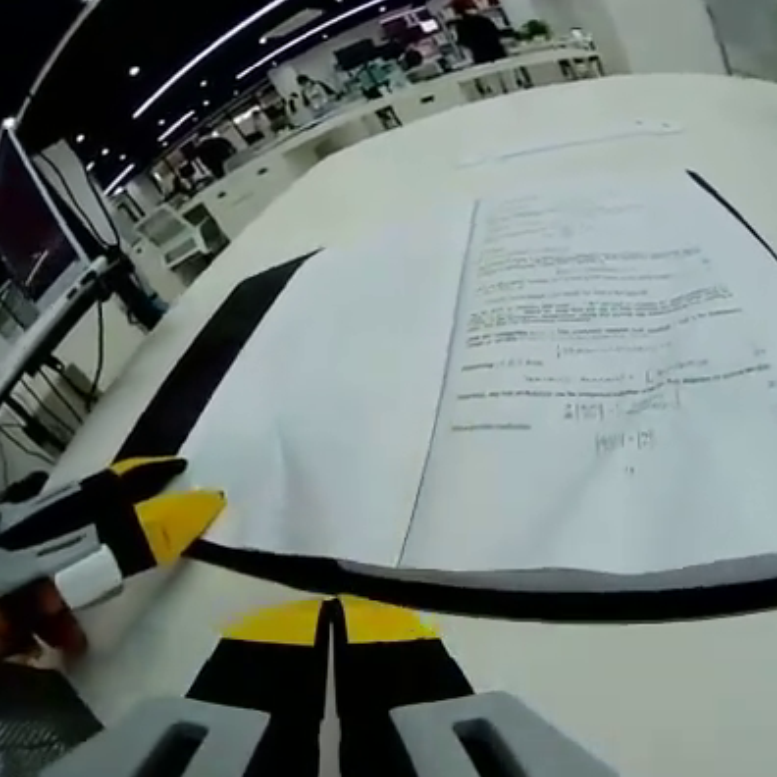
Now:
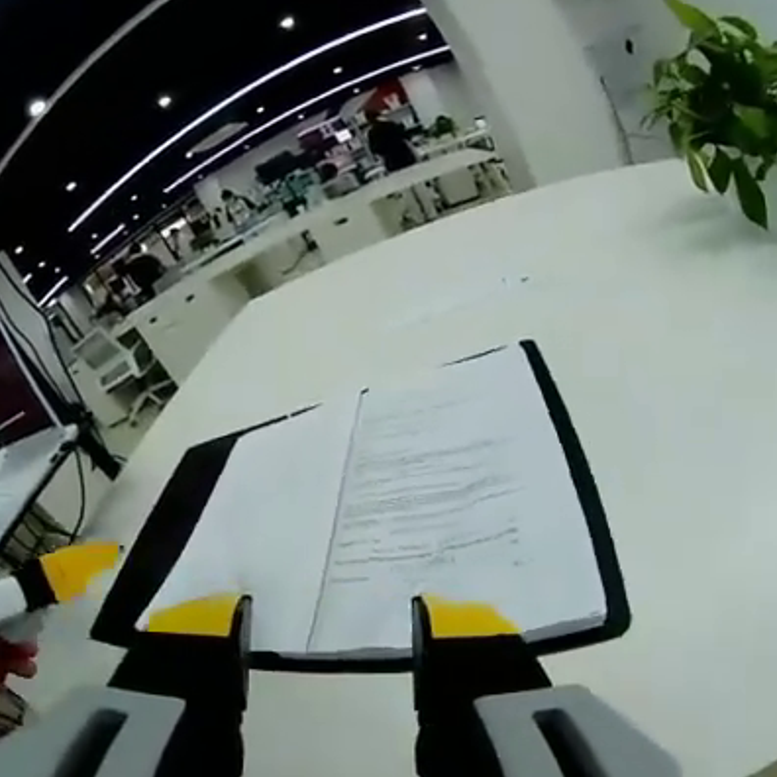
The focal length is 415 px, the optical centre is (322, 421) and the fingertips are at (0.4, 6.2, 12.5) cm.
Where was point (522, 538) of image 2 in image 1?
out of view
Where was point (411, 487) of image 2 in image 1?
[579, 292]
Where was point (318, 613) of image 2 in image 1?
[426, 483]
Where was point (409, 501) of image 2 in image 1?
[580, 310]
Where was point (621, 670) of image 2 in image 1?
out of view
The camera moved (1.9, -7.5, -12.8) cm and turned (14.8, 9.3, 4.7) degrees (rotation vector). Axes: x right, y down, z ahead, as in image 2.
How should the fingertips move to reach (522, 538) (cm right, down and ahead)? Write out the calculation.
In image 1: out of view, so can't triangulate
Depth ~ 23.1 cm
Right of the camera ~ 12.6 cm
Down from the camera ~ 7.3 cm
Offset = (right, down, depth) - fingertips = (12.6, 7.3, 23.1) - (0.4, 6.2, 12.5) = (12.2, 1.1, 10.6) cm
Would closing now pinch that exact spot? no
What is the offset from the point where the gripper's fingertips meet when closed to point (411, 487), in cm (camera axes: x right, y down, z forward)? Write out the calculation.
In image 1: (579, 292)
Lens distortion: too large to triangulate
Depth ~ 31.7 cm
Right of the camera ~ 7.0 cm
Down from the camera ~ 5.2 cm
Offset = (right, down, depth) - fingertips = (7.0, 5.2, 31.7) - (0.4, 6.2, 12.5) = (6.6, -1.0, 19.2) cm
Would closing now pinch that exact spot? no
